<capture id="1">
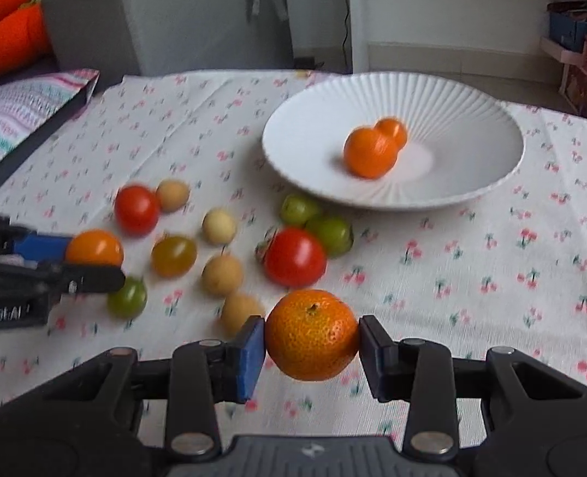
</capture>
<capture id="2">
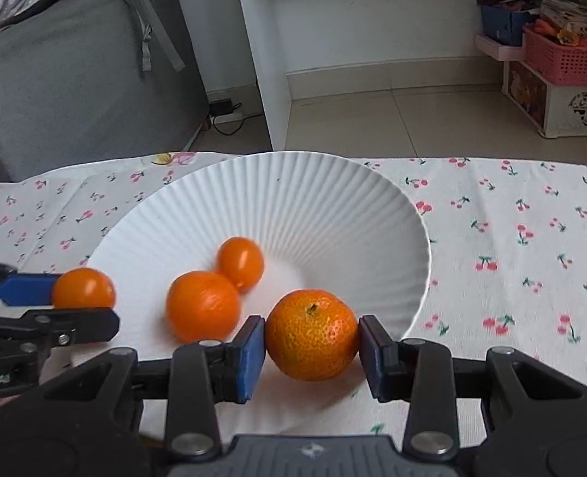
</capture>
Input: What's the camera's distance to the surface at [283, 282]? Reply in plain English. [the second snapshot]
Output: 249 mm, roughly.
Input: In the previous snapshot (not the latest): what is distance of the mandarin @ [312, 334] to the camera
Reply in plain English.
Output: I'd estimate 129 mm.
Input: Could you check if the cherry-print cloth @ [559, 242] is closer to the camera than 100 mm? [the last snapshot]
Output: No.
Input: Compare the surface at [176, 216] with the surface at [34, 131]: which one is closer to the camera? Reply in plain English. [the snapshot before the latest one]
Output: The surface at [176, 216] is nearer.
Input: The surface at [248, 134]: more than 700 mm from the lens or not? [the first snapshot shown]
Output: No.
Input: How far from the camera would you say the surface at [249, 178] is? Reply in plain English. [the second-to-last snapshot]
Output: It's 341 mm away.
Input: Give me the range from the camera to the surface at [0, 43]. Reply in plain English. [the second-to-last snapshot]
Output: Close to 556 mm.
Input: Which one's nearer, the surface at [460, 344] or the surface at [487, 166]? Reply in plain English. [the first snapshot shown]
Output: Closer: the surface at [460, 344]
